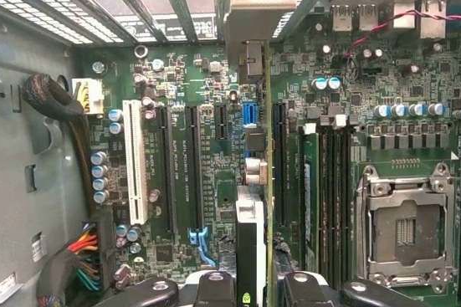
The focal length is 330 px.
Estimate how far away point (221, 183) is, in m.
0.241
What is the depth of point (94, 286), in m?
0.216
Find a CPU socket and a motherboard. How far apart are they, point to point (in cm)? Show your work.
CPU socket: pixel (405, 217), depth ≈ 24.6 cm
Motherboard: pixel (369, 121), depth ≈ 24.1 cm
Offset across the image ≈ 7.8 cm
Depth offset = 24.6 - 24.1 = 0.5 cm
Distance = √(offset across the image² + depth offset²) = √(7.8² + 0.5²) = 7.8 cm
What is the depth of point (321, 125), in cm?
22.2
